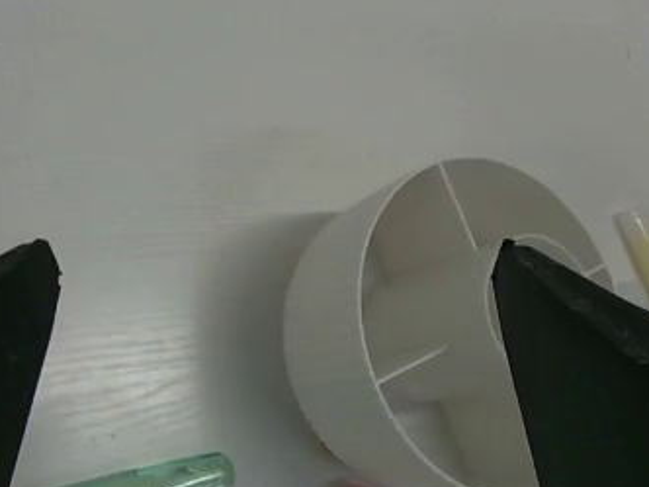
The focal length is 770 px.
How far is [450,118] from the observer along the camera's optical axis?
47.8 centimetres

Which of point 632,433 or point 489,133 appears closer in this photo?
point 632,433

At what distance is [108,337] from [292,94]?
0.167 metres

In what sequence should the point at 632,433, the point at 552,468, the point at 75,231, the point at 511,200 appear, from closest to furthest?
the point at 632,433, the point at 552,468, the point at 75,231, the point at 511,200

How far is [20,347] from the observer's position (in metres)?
0.134

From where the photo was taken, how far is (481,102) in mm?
494

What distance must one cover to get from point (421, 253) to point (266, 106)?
0.392 feet

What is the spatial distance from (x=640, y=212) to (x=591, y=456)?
47.8 cm

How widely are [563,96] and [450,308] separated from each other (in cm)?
27.5

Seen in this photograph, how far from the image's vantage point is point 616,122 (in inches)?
21.90

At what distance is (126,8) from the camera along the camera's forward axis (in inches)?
15.19

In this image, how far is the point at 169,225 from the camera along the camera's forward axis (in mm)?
371

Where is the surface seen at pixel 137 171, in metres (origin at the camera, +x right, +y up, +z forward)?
(-0.091, 0.036, 0.370)

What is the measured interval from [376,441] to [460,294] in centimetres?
6.8

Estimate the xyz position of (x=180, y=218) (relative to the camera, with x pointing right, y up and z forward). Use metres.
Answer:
(-0.070, 0.013, 0.375)

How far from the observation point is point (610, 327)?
102 millimetres

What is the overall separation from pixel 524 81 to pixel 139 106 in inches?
10.76

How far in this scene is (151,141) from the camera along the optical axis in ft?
1.237

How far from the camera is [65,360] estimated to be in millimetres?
335

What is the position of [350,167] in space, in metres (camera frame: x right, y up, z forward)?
(0.015, 0.044, 0.432)

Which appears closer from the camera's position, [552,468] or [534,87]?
[552,468]

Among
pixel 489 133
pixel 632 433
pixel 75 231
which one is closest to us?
pixel 632 433

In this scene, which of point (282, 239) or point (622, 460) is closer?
point (622, 460)
